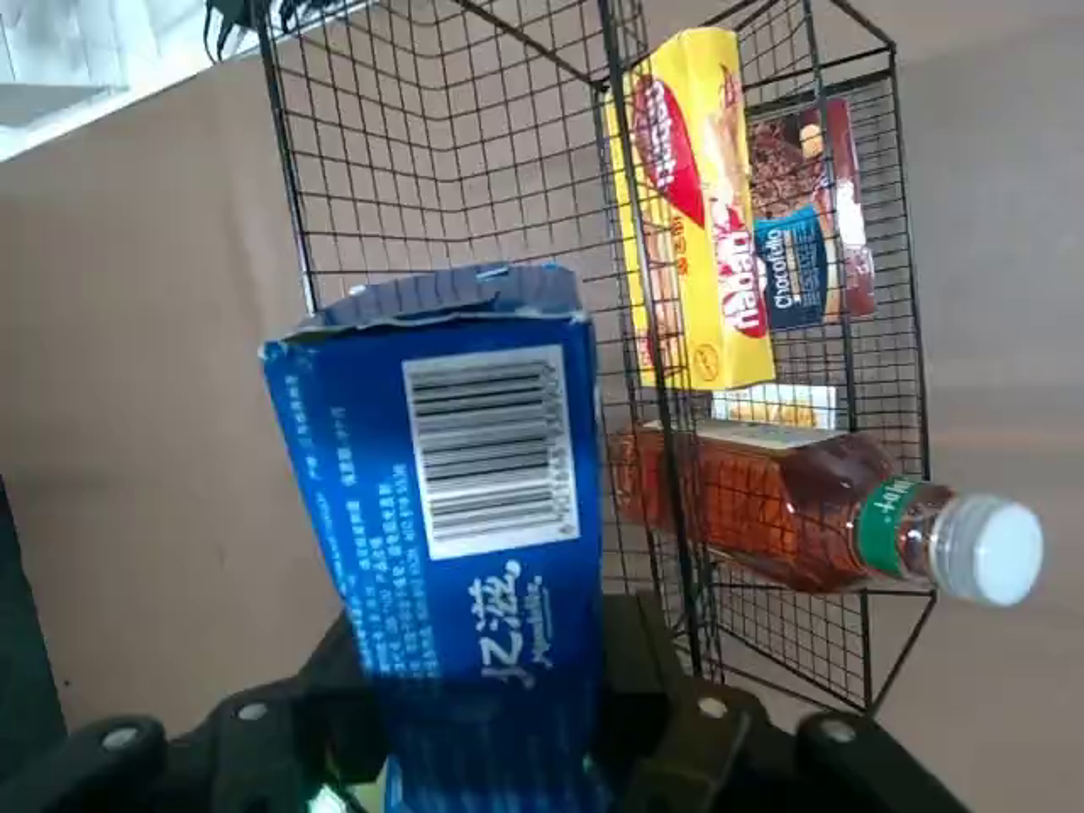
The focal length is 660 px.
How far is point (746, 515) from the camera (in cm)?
31.8
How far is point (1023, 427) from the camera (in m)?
0.50
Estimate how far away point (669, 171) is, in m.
0.38
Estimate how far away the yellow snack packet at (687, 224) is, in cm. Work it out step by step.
Physical size ≈ 19.2 cm
Edge pixels: (667, 42), (706, 389)
Size in the image = √((706 − 667)² + (389 − 42)²) = 349 px
Distance from the camera = focal length × physical size / size in the image = 660 × 19.2 / 349 = 36.3 cm
